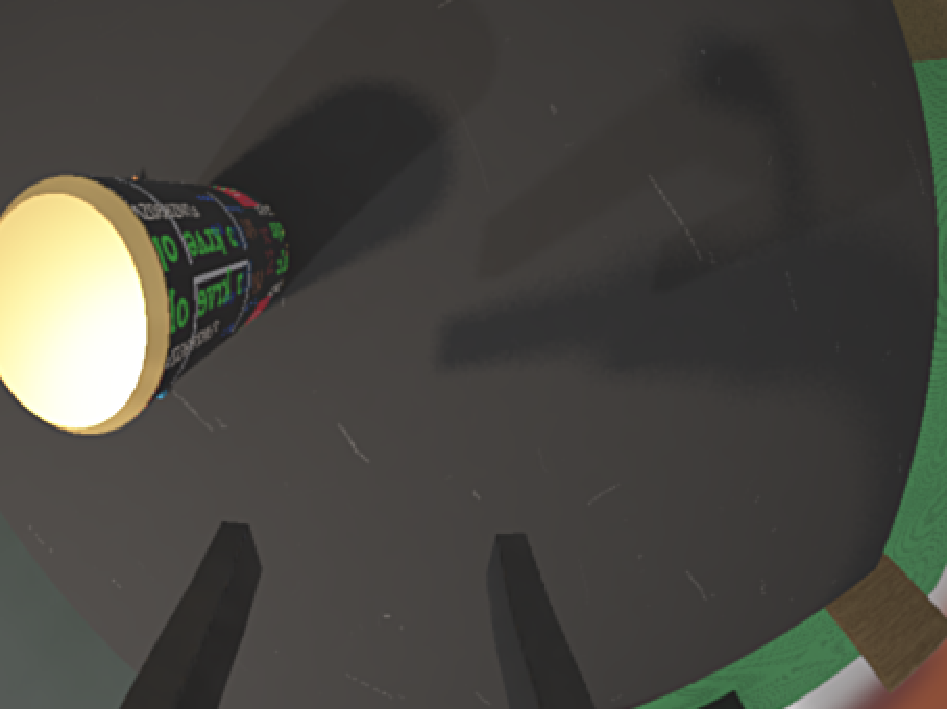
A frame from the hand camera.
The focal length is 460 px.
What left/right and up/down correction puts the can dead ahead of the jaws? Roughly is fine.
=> 2 inches to the left and 3 inches up
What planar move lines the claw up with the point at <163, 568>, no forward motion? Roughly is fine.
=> 6 inches to the left and 5 inches down
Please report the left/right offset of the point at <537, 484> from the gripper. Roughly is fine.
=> 3 inches to the right
